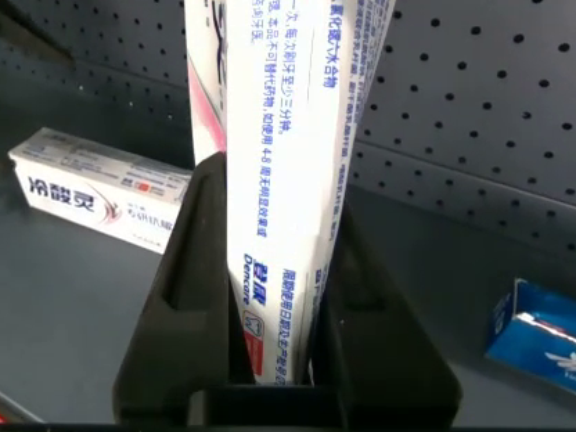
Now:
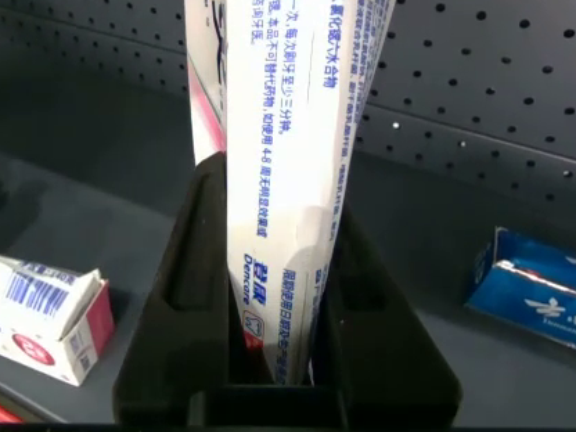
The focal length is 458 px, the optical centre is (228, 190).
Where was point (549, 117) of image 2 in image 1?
[569, 170]
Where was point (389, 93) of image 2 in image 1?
[412, 142]
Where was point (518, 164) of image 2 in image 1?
[539, 213]
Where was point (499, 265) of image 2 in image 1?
[518, 317]
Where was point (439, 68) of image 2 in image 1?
[460, 120]
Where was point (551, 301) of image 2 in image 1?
[572, 355]
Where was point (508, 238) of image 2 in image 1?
[528, 290]
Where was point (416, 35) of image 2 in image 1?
[437, 89]
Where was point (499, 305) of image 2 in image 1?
[519, 356]
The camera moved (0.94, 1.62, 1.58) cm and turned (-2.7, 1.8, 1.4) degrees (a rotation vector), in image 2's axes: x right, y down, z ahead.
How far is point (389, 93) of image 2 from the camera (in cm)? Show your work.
In image 1: (412, 142)
Lens distortion: small
Without the rotation = (412, 142) rotated by (2.7, -1.8, -1.4) degrees = (395, 116)
Parallax in y = 116 - 93 = 23 px
Pixels from centre = 116 - 190 = -74 px
Depth = (focal length * move down - pixels from centre * move ahead) / parallax = (458 * 1.62 - (-74) * 1.58) / 23 = (741.96 - (-116.92)) / 23 = 858.88 / 23 = 37.3 cm
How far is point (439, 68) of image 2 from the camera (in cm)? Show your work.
In image 1: (460, 120)
Lens distortion: small
Without the rotation = (460, 120) rotated by (2.7, -1.8, -1.4) degrees = (442, 94)
Parallax in y = 94 - 68 = 26 px
Pixels from centre = 94 - 190 = -96 px
Depth = (focal length * move down - pixels from centre * move ahead) / parallax = (458 * 1.62 - (-96) * 1.58) / 26 = (741.96 - (-151.68)) / 26 = 893.64 / 26 = 34.4 cm
